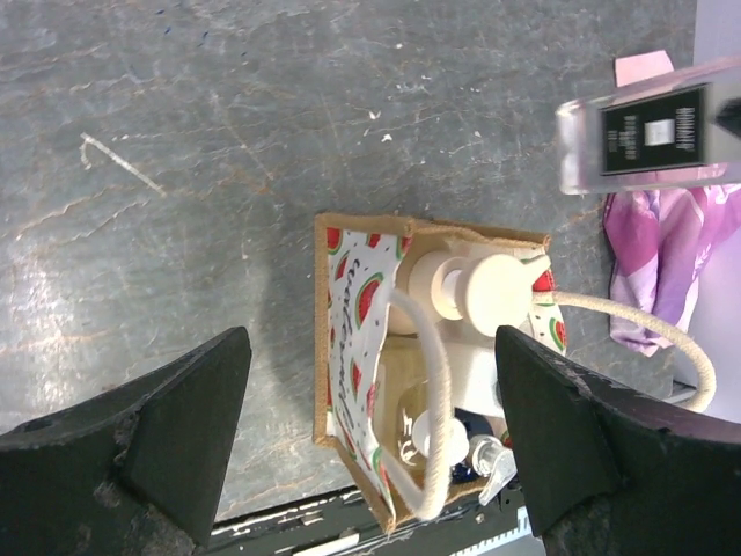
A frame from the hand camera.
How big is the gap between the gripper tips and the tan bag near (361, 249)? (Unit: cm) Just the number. 20.4
